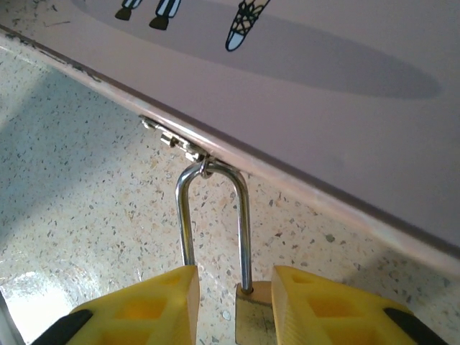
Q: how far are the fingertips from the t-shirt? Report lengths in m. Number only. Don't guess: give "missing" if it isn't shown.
missing

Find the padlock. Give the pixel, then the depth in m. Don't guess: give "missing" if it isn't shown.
(248, 302), 0.109 metres

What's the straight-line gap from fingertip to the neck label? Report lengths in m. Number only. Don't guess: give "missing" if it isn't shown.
missing

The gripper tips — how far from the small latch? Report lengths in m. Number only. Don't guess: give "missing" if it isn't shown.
0.054

